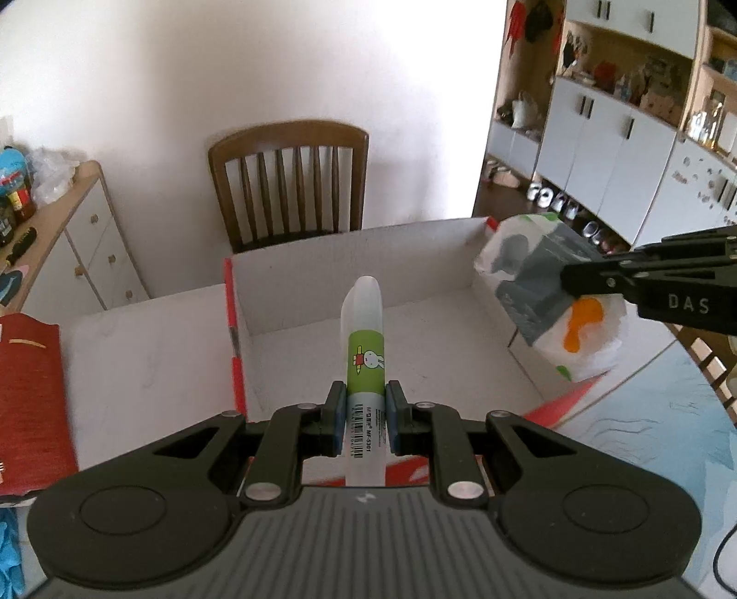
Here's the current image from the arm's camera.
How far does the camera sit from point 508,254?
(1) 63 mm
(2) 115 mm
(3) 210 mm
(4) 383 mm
(3) 210 mm

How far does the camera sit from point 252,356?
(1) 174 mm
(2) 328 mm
(2) 328 mm

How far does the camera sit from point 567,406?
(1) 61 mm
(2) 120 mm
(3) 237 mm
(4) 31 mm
(3) 237 mm

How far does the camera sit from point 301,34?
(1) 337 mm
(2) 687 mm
(2) 687 mm

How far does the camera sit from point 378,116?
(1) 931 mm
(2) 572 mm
(1) 931 mm

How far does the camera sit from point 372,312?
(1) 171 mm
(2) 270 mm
(1) 171 mm

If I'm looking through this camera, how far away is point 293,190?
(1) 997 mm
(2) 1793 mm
(1) 997 mm

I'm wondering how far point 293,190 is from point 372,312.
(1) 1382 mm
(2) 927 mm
(2) 927 mm

